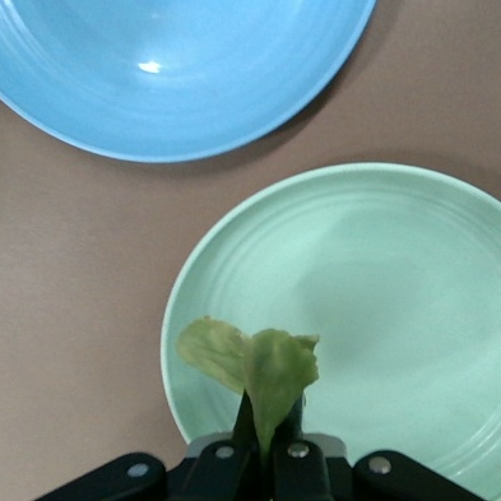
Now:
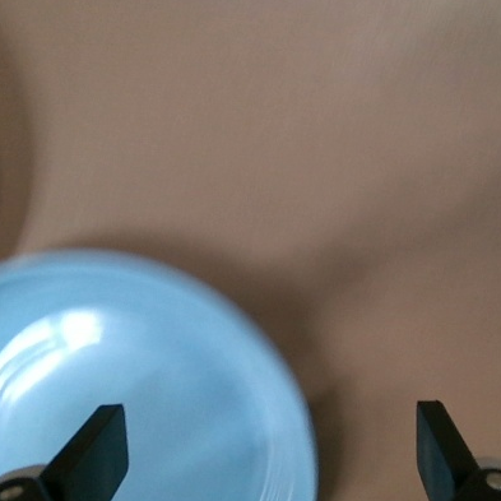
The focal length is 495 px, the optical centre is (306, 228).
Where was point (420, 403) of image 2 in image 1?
on the gripper
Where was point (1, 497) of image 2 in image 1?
on the gripper
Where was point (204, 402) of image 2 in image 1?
out of view
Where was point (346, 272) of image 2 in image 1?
out of view
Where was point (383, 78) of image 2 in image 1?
out of view
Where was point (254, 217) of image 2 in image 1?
out of view
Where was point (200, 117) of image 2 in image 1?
out of view
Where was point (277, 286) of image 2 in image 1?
out of view
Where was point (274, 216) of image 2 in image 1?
out of view
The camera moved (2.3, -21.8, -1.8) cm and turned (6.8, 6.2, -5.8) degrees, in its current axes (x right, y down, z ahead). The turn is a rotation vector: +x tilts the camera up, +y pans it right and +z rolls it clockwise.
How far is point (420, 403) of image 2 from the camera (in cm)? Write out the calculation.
Match in image 1: it moves with the camera, so can't triangulate
Depth ≈ 14.5 cm
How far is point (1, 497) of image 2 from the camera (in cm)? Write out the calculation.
Match in image 1: it moves with the camera, so can't triangulate
Depth ≈ 10.0 cm
